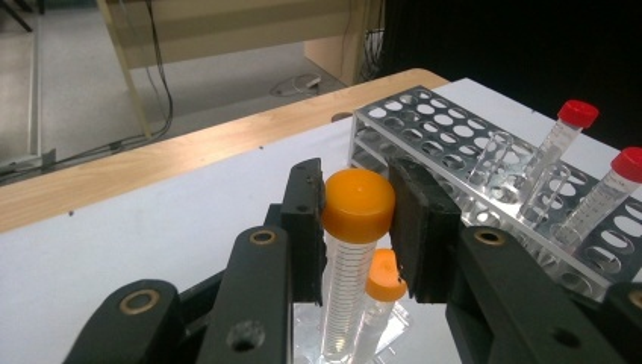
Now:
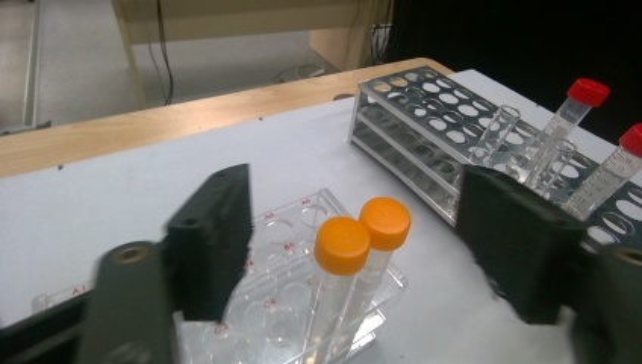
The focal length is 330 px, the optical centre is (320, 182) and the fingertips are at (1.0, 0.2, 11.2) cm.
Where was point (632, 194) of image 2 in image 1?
[631, 209]
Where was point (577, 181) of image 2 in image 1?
[574, 199]
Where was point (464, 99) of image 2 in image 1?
[458, 119]
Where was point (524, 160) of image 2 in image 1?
[521, 180]
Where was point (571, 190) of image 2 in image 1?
[569, 209]
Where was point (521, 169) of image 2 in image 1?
[518, 189]
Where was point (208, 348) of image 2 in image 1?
out of view
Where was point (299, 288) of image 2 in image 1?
[310, 333]
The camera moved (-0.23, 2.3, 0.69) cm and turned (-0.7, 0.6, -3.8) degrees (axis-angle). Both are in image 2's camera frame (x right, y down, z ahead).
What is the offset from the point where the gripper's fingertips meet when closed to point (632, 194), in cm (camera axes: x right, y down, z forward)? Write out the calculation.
Same point in image 1: (631, 209)
Lens distortion: small
Without the rotation = (631, 209) rotated by (0.7, -0.6, 3.8) degrees = (622, 225)
Parallax in y = 225 - 194 = 31 px
Pixels from centre = 225 - 182 = 43 px
Depth = (focal length × move down - pixels from centre × move ahead) / parallax = (330 × 2.3 - 43 × 0.69) / 31 = (759 - 29.67) / 31 = 729.33 / 31 = 23.5 cm
Right of the camera ≈ 22.4 cm
Down from the camera ≈ 0.9 cm
Offset = (right, down, depth) - fingertips = (22.4, 0.9, 23.5) - (1.0, 0.2, 11.2) = (21.4, 0.7, 12.3) cm
If I closed now, would that point be between the fingertips? no
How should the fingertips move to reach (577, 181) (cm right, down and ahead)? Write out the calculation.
Same point in image 1: (574, 199)
Lens distortion: small
Without the rotation = (574, 199) rotated by (0.7, -0.6, 3.8) degrees = (567, 211)
Parallax in y = 211 - 181 = 30 px
Pixels from centre = 211 - 182 = 29 px
Depth = (focal length × move down - pixels from centre × move ahead) / parallax = (330 × 2.3 - 29 × 0.69) / 30 = (759 - 20.01) / 30 = 738.99 / 30 = 24.6 cm
Right of the camera ≈ 19.4 cm
Down from the camera ≈ -0.1 cm
Offset = (right, down, depth) - fingertips = (19.4, -0.1, 24.6) - (1.0, 0.2, 11.2) = (18.4, -0.3, 13.4) cm
If I closed now, would that point be between the fingertips? no
